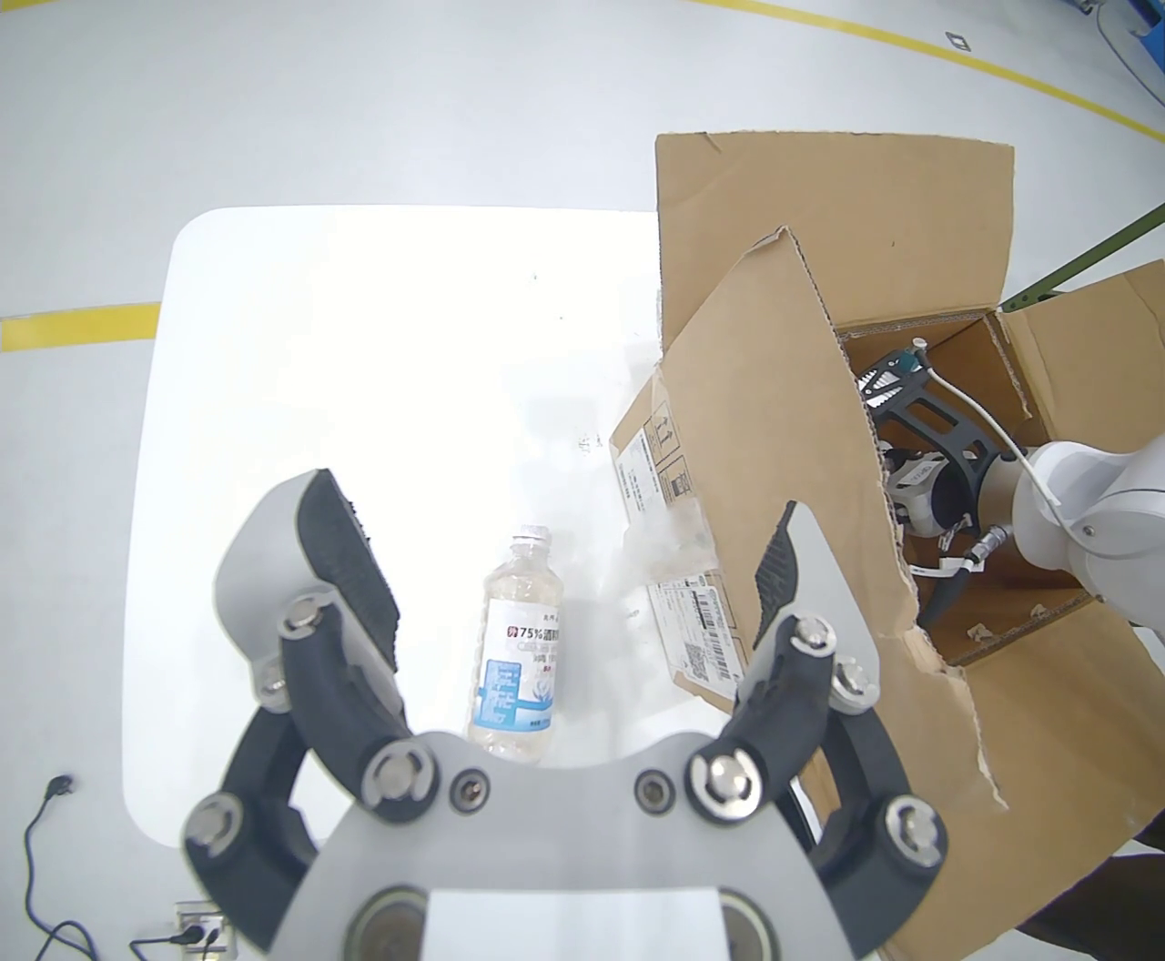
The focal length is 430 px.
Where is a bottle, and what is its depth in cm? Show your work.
Pixel: (517, 651)
Endpoints: (479, 639), (558, 645)
Size in pixels = sqrt((558 - 479)^2 + (645 - 639)^2) = 79 px
Physical size: about 6.1 cm
Depth = focal length * physical size / size in pixels = 430 * 6.1 / 79 = 33.2 cm
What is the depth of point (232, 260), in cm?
42.1
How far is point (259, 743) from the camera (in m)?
0.075
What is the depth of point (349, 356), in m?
0.415
